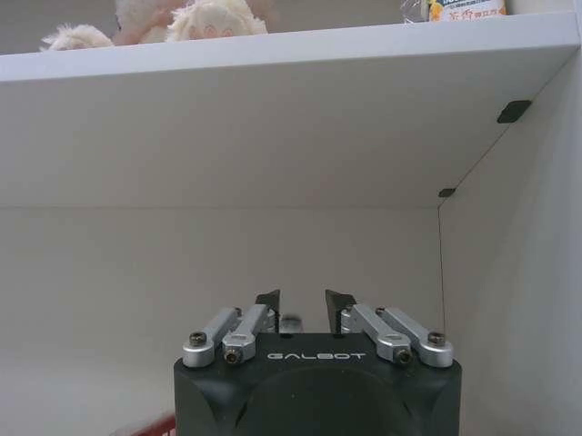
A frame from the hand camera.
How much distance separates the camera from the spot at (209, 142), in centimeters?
Approximately 24.9 cm.
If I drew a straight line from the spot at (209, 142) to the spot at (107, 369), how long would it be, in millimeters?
Around 288 mm, point to point.
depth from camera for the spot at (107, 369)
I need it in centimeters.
38.0 cm, roughly.
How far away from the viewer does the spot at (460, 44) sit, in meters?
Depth: 0.155 m.
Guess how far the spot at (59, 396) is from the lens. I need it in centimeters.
Its depth is about 38.2 cm.
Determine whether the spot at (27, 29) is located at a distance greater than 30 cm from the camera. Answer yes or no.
yes
